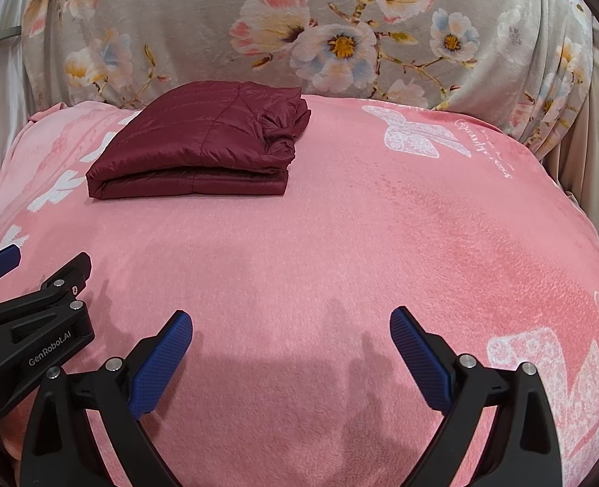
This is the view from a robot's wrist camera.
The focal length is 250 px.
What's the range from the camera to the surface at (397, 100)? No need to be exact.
0.57m.
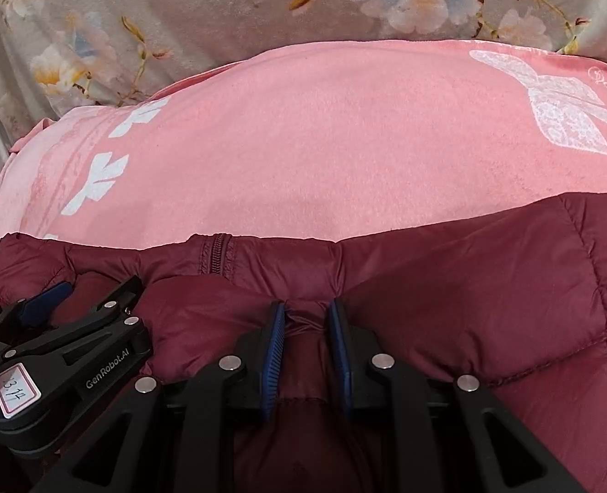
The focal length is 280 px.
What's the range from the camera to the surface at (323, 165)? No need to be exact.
0.21m.
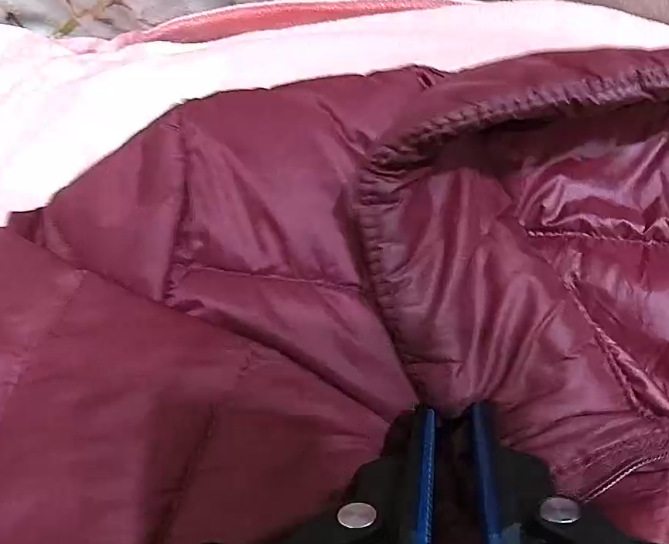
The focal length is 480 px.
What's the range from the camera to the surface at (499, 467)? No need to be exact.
0.08m.
